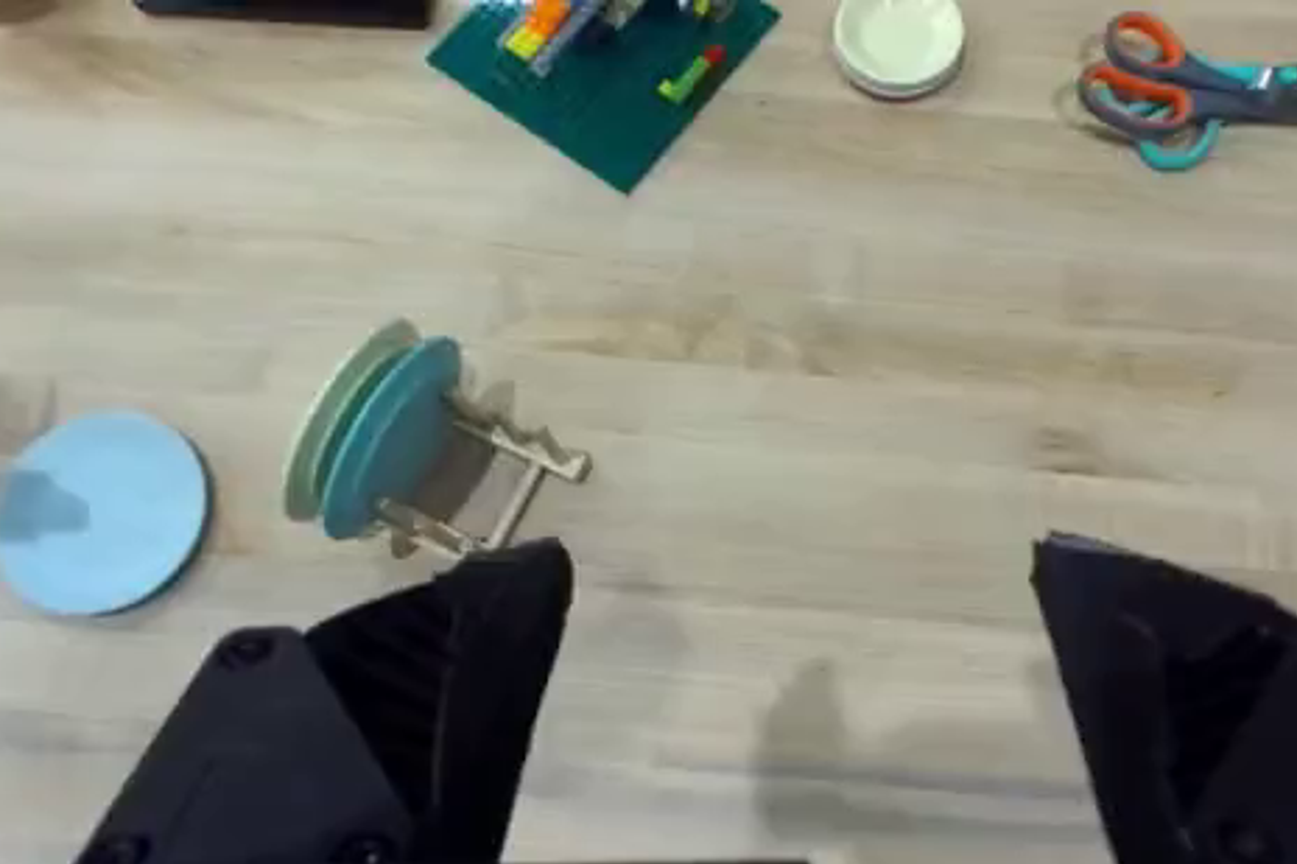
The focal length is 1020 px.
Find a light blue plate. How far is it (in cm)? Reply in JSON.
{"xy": [102, 507], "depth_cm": 56.7}
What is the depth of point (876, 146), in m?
0.632
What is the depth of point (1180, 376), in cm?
59.5
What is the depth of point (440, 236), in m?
0.614
